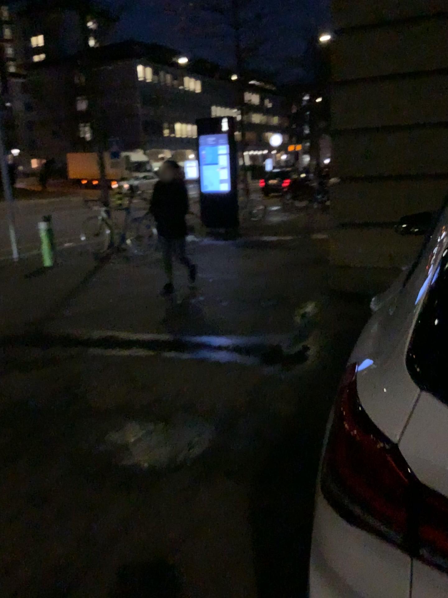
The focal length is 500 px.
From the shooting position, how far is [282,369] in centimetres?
375

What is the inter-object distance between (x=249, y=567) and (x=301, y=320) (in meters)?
3.07

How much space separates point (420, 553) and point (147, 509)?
5.39ft

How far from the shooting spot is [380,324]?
115 centimetres

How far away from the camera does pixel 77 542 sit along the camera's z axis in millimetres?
2023

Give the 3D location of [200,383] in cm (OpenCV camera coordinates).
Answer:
(-16, 64, 351)

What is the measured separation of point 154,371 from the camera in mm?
3713

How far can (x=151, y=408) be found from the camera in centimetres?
313

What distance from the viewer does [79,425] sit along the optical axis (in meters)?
2.93

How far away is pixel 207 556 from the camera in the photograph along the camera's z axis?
1930 mm

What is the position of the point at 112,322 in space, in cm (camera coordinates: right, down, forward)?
(-107, 29, 484)

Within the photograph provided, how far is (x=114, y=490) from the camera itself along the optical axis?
2.34m

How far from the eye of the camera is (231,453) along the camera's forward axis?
8.64 feet

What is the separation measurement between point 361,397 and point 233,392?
2499mm

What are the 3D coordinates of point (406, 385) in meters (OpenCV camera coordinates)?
(0.31, 0.16, 0.84)
